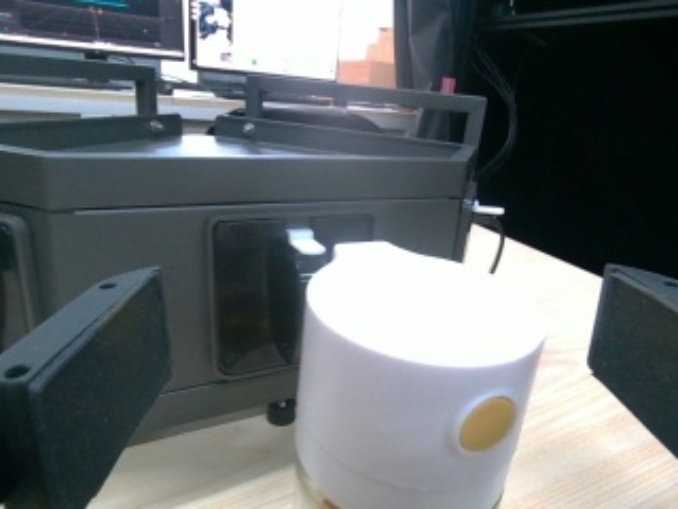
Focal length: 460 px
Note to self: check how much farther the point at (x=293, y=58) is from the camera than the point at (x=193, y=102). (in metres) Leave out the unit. 0.38
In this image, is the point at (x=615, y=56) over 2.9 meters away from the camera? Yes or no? No.
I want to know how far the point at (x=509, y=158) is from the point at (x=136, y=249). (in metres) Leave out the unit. 1.57
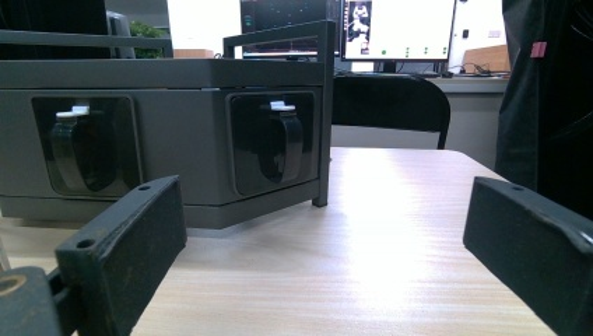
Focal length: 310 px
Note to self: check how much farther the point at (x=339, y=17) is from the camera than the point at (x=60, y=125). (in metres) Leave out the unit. 1.58
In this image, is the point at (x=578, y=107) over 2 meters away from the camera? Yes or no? No.
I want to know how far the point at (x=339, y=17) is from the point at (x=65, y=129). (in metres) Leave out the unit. 1.85
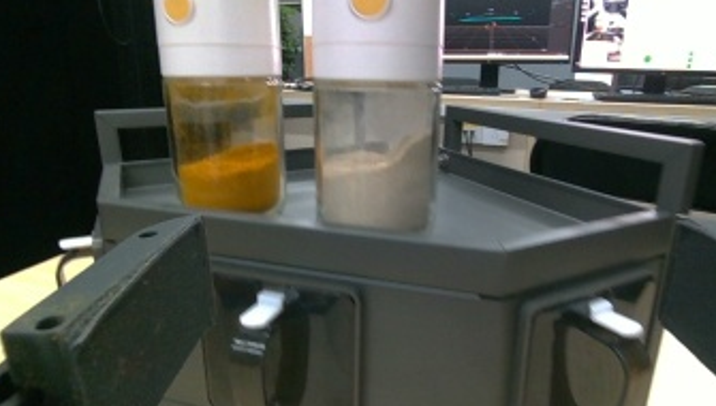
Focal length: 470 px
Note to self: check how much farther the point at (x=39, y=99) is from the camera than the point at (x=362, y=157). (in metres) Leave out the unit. 1.14
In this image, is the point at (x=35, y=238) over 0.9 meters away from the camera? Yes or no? Yes.
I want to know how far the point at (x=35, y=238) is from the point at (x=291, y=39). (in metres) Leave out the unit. 2.98
